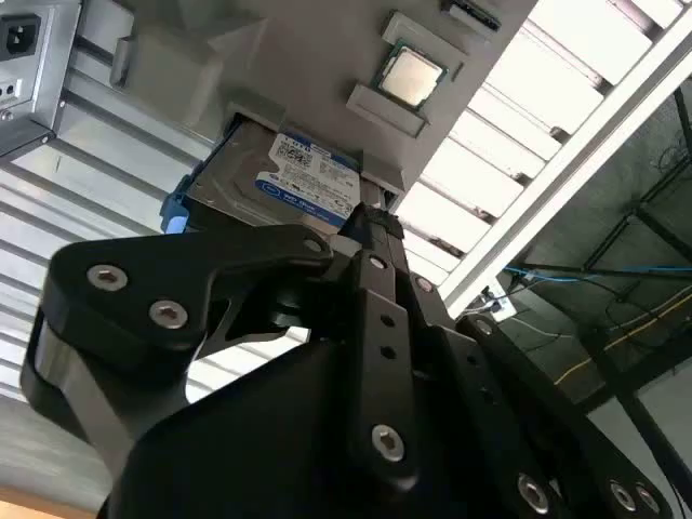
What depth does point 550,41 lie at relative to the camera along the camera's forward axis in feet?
0.922

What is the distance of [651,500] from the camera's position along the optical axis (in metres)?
0.078

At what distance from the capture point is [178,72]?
15.7cm

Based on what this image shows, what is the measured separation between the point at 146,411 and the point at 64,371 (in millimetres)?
20

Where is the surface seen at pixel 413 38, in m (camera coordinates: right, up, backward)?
(0.043, 0.136, -0.264)

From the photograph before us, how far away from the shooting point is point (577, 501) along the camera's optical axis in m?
0.078

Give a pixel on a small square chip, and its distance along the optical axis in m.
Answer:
(411, 74), 0.275 m

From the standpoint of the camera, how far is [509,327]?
1.484 meters

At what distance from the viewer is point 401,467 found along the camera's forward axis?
0.062 m

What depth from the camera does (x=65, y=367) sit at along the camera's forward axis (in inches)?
2.86

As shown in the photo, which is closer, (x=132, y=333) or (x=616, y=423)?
(x=132, y=333)

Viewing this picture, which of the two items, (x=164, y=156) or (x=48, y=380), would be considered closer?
(x=48, y=380)

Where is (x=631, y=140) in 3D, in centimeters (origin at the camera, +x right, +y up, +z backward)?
(77.5, 31.7, -114.2)

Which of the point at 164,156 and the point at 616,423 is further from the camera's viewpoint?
the point at 616,423

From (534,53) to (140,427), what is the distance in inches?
12.43

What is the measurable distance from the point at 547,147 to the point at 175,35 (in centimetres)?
26.8

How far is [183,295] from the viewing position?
78mm

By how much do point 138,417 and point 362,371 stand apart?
37 mm
